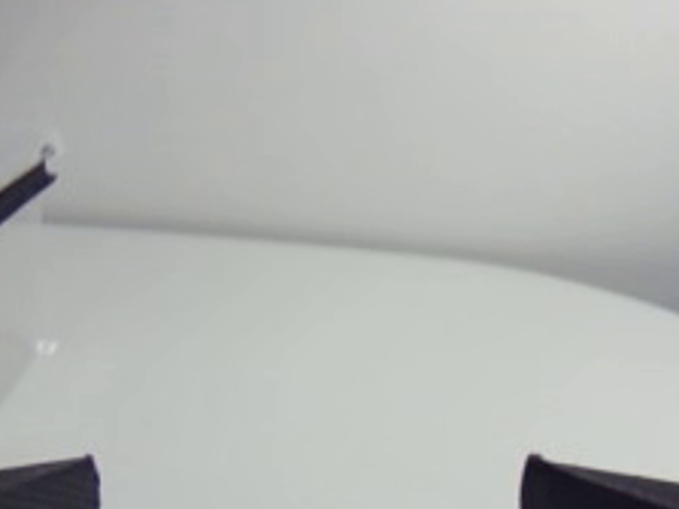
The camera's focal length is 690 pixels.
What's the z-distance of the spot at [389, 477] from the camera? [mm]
~431 millimetres
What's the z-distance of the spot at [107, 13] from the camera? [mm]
~697 millimetres
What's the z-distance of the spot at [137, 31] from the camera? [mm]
~704 millimetres
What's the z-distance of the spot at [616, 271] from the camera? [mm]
~803 millimetres
